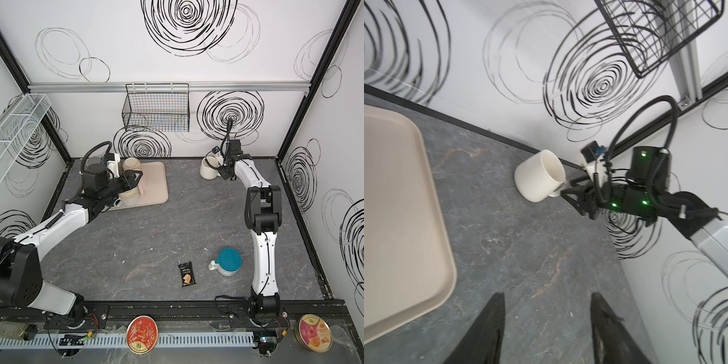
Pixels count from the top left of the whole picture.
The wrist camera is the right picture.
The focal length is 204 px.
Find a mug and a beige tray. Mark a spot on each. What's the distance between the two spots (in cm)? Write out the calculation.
Mug: pixel (539, 180), depth ≈ 42.5 cm
Beige tray: pixel (384, 220), depth ≈ 24.9 cm
Offset across the image ≈ 18.9 cm
Depth offset = 42.5 − 24.9 = 17.6 cm
Total distance = √(offset across the image² + depth offset²) = √(18.9² + 17.6²) = 25.8 cm
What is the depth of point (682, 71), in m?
0.524
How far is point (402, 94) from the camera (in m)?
0.367
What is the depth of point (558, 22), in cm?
35.6
